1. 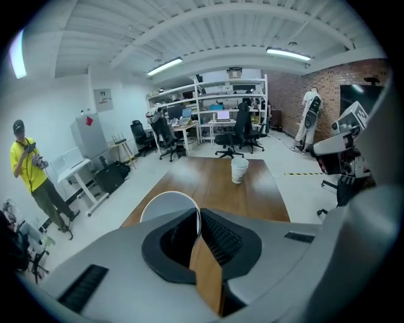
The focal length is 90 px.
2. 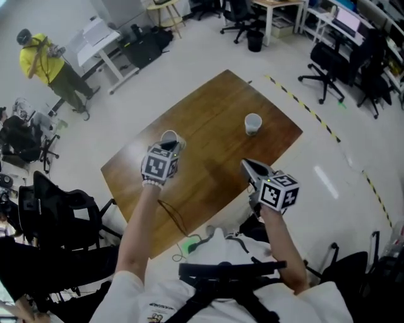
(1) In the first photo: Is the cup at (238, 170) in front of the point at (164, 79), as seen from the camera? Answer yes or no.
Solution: yes
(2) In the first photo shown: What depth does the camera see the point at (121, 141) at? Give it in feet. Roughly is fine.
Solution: About 6 feet from the camera.
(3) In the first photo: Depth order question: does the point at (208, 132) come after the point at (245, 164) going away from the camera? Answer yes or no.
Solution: yes
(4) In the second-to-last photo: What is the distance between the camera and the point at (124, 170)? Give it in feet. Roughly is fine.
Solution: Maybe 6 feet.
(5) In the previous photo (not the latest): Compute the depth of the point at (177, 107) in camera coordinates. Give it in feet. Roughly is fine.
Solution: Its depth is about 9 feet.
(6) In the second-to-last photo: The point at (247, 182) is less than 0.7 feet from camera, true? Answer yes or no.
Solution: no
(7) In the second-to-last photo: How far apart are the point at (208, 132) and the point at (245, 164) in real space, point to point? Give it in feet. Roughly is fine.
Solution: Best guess: 11 feet.
